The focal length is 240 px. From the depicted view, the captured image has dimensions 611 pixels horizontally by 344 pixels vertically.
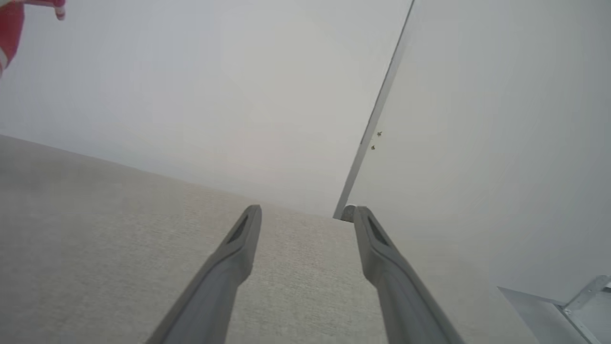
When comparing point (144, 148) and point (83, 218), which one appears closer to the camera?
point (83, 218)

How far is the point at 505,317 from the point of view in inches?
11.53

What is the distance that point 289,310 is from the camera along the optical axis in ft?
0.706

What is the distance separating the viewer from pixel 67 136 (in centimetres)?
54.9

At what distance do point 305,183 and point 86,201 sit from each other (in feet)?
1.321

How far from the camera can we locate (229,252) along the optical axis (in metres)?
0.078

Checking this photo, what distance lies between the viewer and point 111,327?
0.165m

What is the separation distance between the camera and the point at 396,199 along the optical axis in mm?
628

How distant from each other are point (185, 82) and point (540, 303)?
1.318m

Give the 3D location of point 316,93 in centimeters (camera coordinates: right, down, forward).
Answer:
(2.7, -16.3, 49.4)

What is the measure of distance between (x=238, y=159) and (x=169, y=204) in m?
0.263

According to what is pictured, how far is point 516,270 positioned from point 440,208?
37.0cm

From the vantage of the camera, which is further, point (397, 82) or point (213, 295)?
point (397, 82)

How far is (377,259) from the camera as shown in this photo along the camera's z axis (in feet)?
0.253

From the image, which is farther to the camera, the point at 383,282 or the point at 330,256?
the point at 330,256

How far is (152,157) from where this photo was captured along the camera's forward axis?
56.7cm

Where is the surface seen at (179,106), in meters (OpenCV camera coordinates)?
(-0.274, -0.143, 0.515)

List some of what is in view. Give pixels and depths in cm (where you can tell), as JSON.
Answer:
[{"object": "pale wall", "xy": [239, 72], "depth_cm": 48.4}, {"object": "garment", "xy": [7, 37]}]
